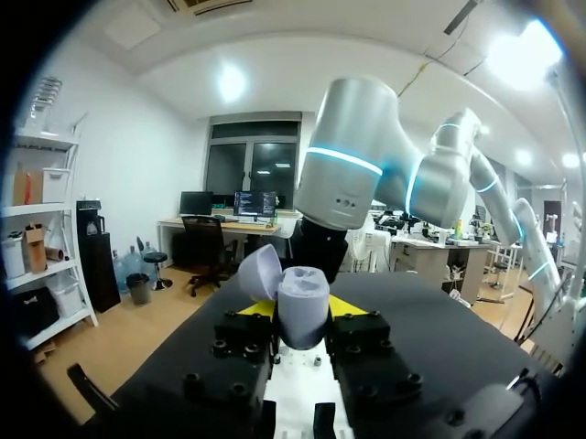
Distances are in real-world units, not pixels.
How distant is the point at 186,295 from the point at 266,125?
9.195 feet

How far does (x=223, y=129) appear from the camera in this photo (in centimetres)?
298.1

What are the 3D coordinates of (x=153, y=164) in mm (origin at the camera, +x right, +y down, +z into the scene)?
(-2004, -806, 1942)

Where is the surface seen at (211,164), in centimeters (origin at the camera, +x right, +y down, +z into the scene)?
(-162.9, -107.2, 307.8)

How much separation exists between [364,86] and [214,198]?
335.8 centimetres

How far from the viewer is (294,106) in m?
2.530

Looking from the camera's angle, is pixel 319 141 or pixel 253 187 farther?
pixel 253 187

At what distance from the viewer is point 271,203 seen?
2518 millimetres

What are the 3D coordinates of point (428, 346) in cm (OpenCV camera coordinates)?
(23.0, 22.3, 24.1)

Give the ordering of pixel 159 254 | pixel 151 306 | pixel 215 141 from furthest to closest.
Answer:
pixel 215 141, pixel 159 254, pixel 151 306

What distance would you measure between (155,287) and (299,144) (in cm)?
284.0

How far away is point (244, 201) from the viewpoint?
251.5 centimetres

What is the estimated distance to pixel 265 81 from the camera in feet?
6.107

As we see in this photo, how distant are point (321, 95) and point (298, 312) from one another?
275.3 centimetres

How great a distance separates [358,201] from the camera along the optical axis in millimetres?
206

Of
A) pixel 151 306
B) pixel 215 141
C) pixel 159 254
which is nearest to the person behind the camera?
pixel 151 306

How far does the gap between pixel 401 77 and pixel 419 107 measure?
2.443 ft

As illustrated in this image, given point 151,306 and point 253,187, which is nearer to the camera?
point 151,306

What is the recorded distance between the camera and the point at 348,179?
195 mm

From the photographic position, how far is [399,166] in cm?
21.4

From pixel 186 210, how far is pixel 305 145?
2.047 metres

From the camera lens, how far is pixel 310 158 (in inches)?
8.36
